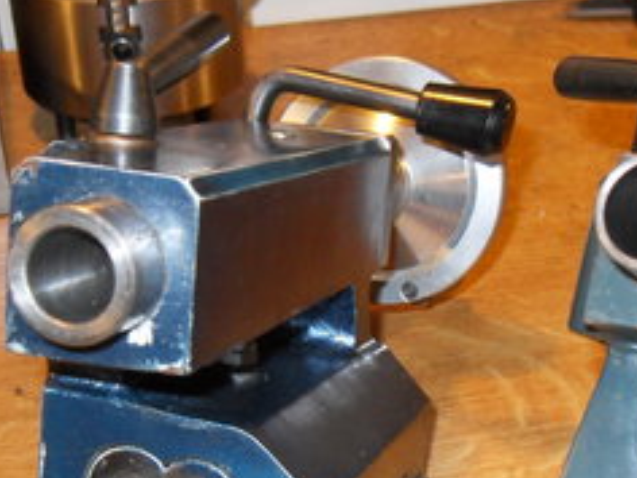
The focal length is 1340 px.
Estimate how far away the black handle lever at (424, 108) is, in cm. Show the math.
Edge pixels: (248, 104), (515, 118)
Real size ≈ 6.7 cm
Size in pixels = √((515 − 248)² + (118 − 104)²) = 267 px
Distance = focal length × real size / size in pixels = 1340 × 6.7 / 267 = 33.6 cm
